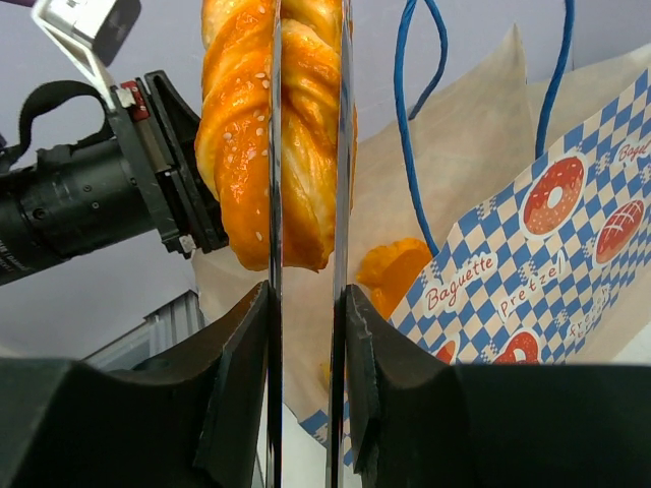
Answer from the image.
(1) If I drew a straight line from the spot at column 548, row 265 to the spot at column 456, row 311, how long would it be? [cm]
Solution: approx. 7.5 cm
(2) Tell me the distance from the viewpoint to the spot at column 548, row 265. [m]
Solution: approx. 0.234 m
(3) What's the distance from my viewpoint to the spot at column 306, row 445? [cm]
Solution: approx. 43.4 cm
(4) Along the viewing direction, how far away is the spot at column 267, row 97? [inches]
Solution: approx. 5.3 in
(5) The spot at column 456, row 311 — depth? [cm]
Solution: approx. 20.4 cm
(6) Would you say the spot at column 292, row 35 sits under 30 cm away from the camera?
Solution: yes
